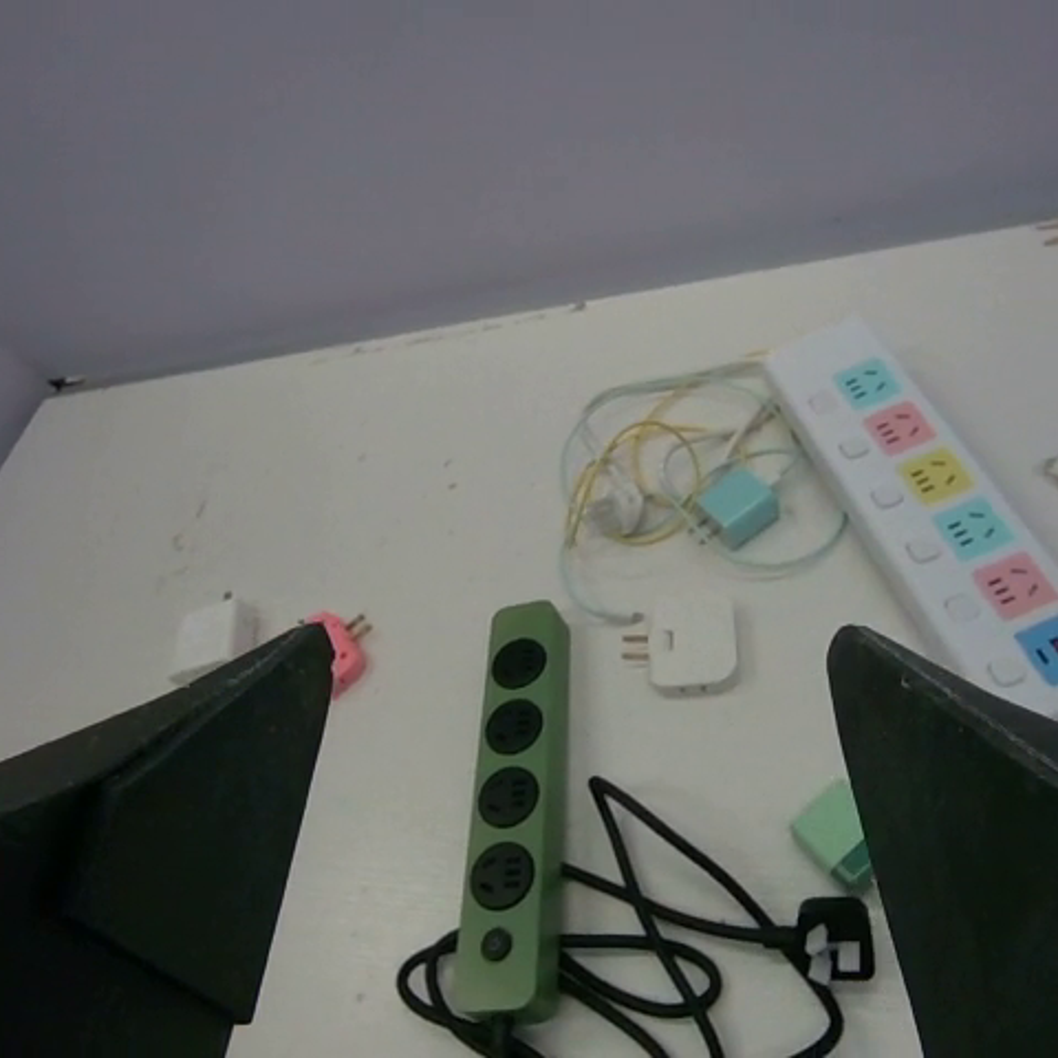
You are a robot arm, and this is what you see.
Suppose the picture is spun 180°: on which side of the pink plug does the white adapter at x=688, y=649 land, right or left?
left

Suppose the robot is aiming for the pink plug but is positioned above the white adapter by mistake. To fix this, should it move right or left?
left

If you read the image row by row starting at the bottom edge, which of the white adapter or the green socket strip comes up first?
the green socket strip

